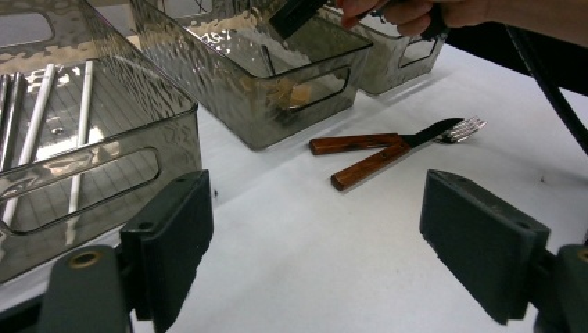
Depth of pixel (481, 174) from the viewer?
a. 45.1 cm
b. 13.4 cm
c. 20.1 cm
d. 30.1 cm
-> d. 30.1 cm
How distant is pixel (443, 68) from pixel (327, 222)?
a. 37.2 cm
b. 54.5 cm
-> a. 37.2 cm
Give me the range from the camera to pixel (327, 222).
a. 23.7 cm
b. 11.6 cm
-> a. 23.7 cm
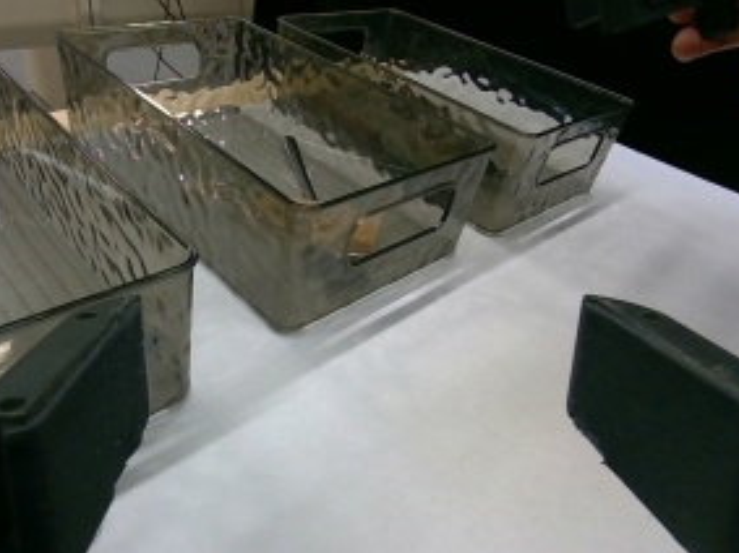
Depth of pixel (144, 126) from the viewer?
a. 16.2 cm
b. 60.1 cm
c. 31.3 cm
-> c. 31.3 cm
How distant is pixel (144, 126) from pixel (293, 92)?
a. 47.9 cm
b. 16.0 cm
c. 23.0 cm
d. 33.2 cm
-> b. 16.0 cm
Give me the range from the camera to pixel (429, 126).
a. 20.1 cm
b. 36.5 cm
c. 6.1 cm
d. 11.1 cm
-> b. 36.5 cm
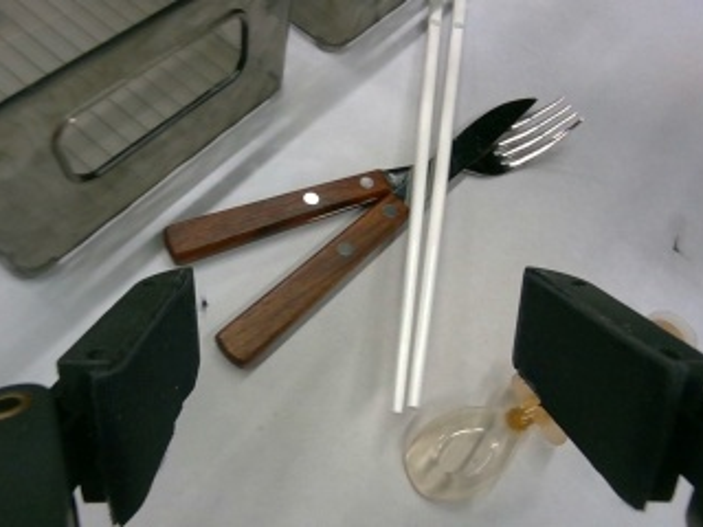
Depth of pixel (121, 126) from the viewer?
a. 37.4 cm
b. 20.6 cm
-> b. 20.6 cm
How distant is pixel (40, 290) from pixel (416, 178)?
a. 37.8 cm
b. 58.2 cm
c. 16.0 cm
d. 24.6 cm
-> c. 16.0 cm
Give me the range from the camera to pixel (113, 367).
a. 23.8 cm
b. 12.5 cm
c. 6.5 cm
d. 45.5 cm
-> c. 6.5 cm
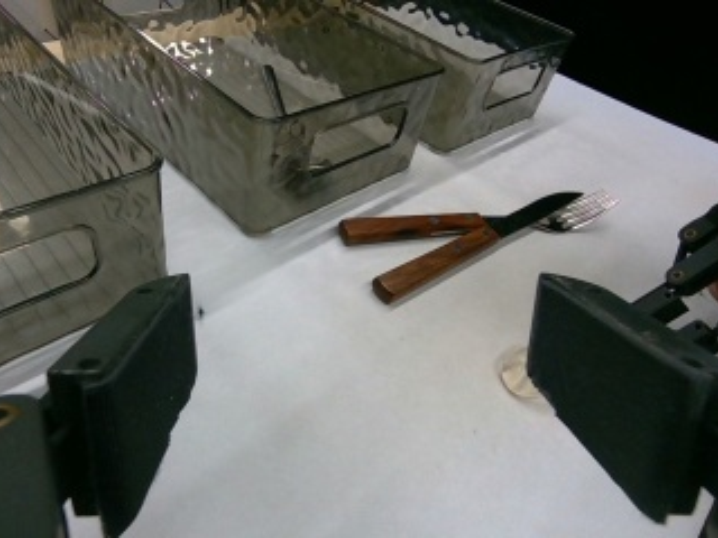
Depth of pixel (434, 400) from the viewer?
a. 23.0 cm
b. 37.8 cm
-> a. 23.0 cm
How distant is pixel (297, 70) from pixel (97, 162)?
a. 37.7 cm
b. 64.9 cm
c. 21.9 cm
d. 12.7 cm
-> c. 21.9 cm
Give me the range from the camera to pixel (97, 162).
a. 11.7 cm
b. 24.7 cm
c. 35.8 cm
d. 17.0 cm
-> b. 24.7 cm
